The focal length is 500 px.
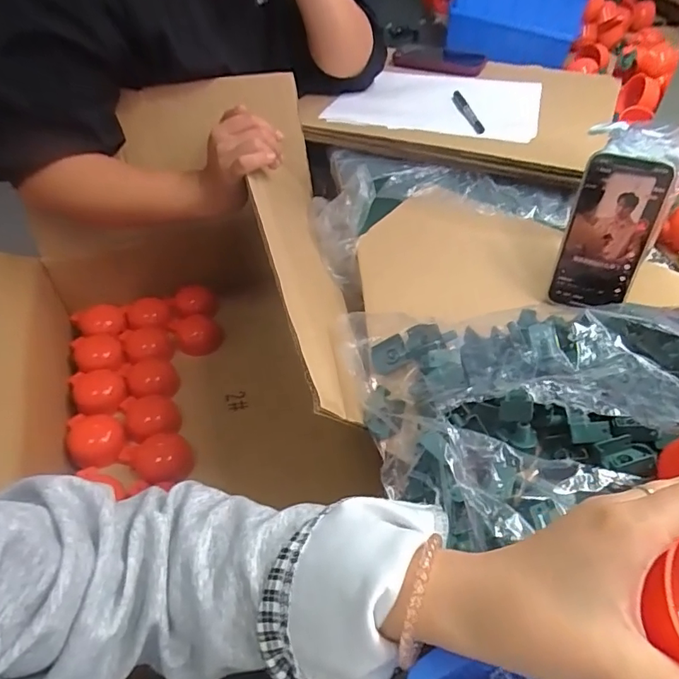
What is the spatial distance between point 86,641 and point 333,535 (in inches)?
5.17

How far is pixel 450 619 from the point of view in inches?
8.20

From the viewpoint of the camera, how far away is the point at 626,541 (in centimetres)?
18.4

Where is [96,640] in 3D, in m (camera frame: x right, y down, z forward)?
(-0.121, 0.152, 0.254)

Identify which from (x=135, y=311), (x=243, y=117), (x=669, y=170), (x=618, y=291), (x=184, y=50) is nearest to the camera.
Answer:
(x=669, y=170)

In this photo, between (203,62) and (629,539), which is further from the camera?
(203,62)

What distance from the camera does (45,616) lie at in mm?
235

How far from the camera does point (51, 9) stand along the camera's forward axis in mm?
570

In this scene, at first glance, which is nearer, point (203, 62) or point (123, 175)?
point (123, 175)

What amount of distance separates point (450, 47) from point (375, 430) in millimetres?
905

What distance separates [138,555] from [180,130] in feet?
2.019

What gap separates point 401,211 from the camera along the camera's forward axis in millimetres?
628

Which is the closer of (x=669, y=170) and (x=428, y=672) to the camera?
(x=428, y=672)

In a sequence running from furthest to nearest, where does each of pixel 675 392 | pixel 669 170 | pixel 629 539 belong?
pixel 669 170, pixel 675 392, pixel 629 539

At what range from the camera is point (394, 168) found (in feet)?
2.284

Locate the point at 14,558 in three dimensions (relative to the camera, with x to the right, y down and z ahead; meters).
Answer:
(-0.148, 0.101, 0.235)

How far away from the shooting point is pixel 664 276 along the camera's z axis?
0.542m

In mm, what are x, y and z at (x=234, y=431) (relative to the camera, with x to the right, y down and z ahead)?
(-138, 124, 673)

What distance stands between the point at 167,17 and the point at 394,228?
37.8 cm

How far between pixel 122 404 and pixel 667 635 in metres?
0.631

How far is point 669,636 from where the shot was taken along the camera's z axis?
18.1 centimetres

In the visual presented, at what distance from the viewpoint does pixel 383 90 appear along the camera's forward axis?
839 mm

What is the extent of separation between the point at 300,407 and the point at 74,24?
507 millimetres
